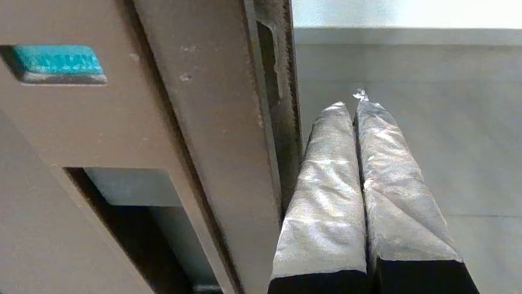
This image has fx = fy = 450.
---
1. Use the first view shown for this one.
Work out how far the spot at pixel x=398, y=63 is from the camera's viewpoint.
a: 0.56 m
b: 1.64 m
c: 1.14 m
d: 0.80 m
b
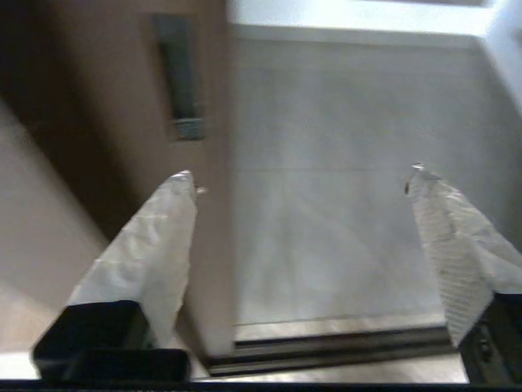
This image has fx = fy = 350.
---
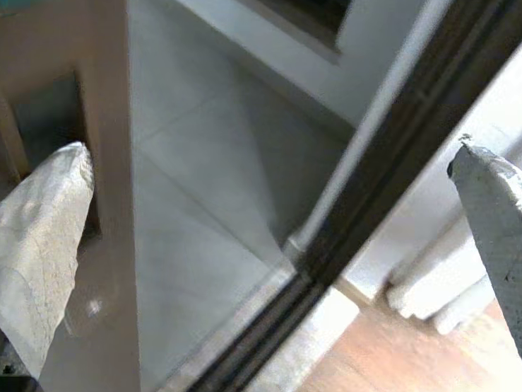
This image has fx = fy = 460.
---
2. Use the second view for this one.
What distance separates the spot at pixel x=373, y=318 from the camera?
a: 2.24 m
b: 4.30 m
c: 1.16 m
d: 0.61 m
c
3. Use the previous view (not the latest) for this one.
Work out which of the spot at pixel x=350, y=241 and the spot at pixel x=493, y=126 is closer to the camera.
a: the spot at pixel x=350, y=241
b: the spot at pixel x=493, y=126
a
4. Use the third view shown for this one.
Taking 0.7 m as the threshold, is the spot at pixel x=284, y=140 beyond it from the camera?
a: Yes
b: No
a
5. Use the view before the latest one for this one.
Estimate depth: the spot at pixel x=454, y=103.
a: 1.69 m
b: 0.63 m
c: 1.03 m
a
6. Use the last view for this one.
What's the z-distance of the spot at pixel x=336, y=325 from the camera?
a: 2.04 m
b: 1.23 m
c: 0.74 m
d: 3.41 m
b
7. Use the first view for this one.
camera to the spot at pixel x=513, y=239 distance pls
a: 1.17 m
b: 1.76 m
a
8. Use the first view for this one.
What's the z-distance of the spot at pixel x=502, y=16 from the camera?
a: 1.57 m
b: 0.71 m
a
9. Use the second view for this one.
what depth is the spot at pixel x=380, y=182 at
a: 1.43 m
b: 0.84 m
a
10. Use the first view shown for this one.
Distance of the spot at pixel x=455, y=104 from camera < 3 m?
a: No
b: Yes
b
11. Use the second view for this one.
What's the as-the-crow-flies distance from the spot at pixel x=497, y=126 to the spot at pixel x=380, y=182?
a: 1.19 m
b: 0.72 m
b
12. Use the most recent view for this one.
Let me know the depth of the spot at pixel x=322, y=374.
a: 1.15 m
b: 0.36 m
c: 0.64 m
a
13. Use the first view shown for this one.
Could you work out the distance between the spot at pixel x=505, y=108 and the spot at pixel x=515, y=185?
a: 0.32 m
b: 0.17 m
a
